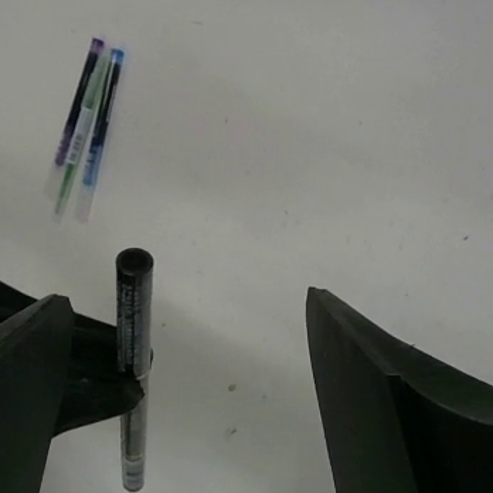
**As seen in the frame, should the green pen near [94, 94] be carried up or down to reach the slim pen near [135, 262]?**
down

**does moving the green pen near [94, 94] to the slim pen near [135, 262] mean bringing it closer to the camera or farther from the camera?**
closer

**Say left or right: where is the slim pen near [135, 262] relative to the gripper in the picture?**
left

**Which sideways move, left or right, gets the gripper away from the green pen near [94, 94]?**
right

